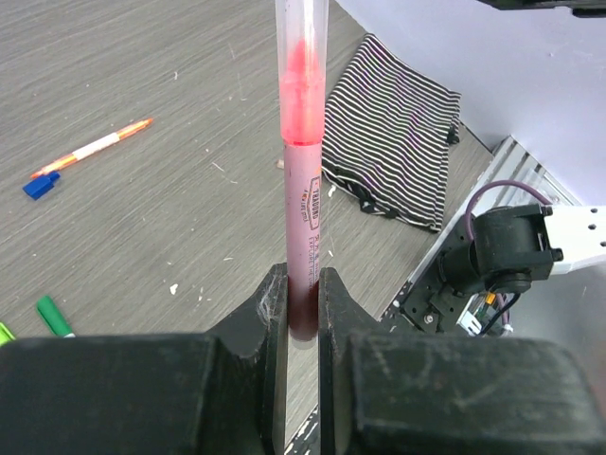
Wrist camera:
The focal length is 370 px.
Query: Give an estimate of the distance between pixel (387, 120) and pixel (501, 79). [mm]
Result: I'd say 222 millimeters.
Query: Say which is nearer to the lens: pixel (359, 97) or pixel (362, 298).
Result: Pixel (362, 298), I think.
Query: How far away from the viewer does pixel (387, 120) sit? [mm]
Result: 551 millimeters or so.
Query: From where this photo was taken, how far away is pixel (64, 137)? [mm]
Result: Estimated at 395 millimeters.
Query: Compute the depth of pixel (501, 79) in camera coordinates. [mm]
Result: Somewhere near 602 millimeters.
